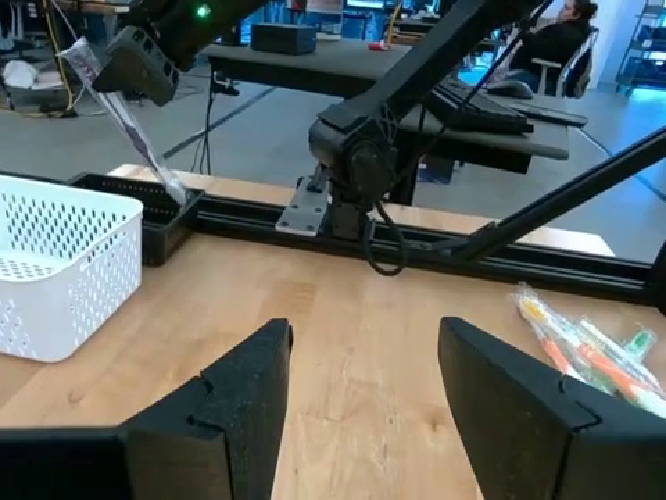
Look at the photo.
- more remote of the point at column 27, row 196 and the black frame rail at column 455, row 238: black frame rail at column 455, row 238
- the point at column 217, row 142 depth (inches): 128.7
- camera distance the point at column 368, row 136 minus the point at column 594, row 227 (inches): -88.5
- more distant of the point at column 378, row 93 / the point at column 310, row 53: point at column 310, row 53
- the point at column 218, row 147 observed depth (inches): 124.0
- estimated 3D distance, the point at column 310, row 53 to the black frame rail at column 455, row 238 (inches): 25.4
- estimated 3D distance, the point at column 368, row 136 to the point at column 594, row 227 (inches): 106.9
